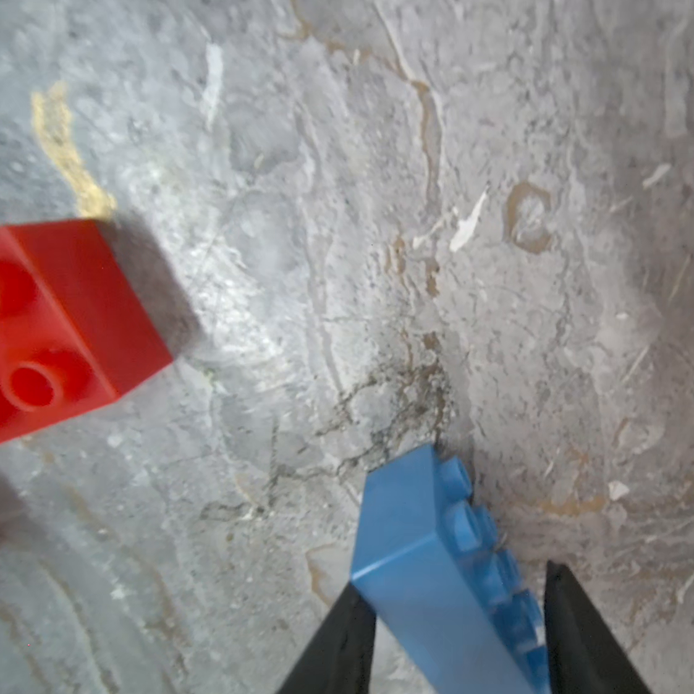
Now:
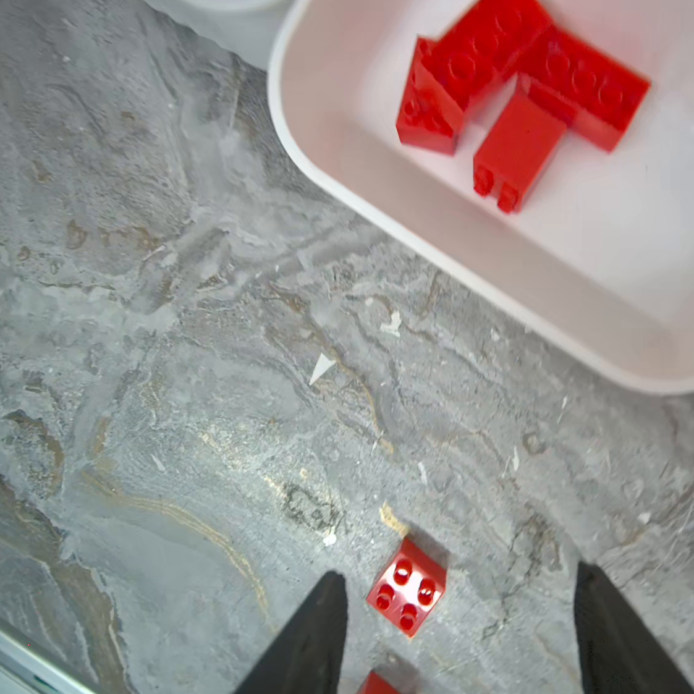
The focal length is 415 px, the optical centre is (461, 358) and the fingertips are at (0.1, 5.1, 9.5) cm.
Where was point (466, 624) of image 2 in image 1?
[174, 478]
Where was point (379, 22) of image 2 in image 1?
out of view
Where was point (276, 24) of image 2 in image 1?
out of view
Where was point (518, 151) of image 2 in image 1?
out of view
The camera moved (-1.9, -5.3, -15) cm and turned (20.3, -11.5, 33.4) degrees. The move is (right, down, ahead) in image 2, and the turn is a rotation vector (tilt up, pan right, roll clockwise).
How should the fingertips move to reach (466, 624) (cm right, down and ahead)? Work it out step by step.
Match in image 1: (174, 478)
Lens distortion: small, but non-square pixels can throw off triangulation
Estimated depth ~ 24.3 cm
Right of the camera ~ 0.4 cm
Down from the camera ~ 14.6 cm
From the fingertips = (right, down, depth) - fingertips = (0.4, 14.6, 24.3) - (0.1, 5.1, 9.5) = (0.3, 9.5, 14.8) cm
Would closing now pinch that exact spot? no
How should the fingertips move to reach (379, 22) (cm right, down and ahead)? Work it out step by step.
Match in image 1: out of view, so can't triangulate
Estimated depth ~ 22.4 cm
Right of the camera ~ -4.4 cm
Down from the camera ~ -16.9 cm
From the fingertips = (right, down, depth) - fingertips = (-4.4, -16.9, 22.4) - (0.1, 5.1, 9.5) = (-4.5, -22.0, 12.9) cm
Would closing now pinch that exact spot? no
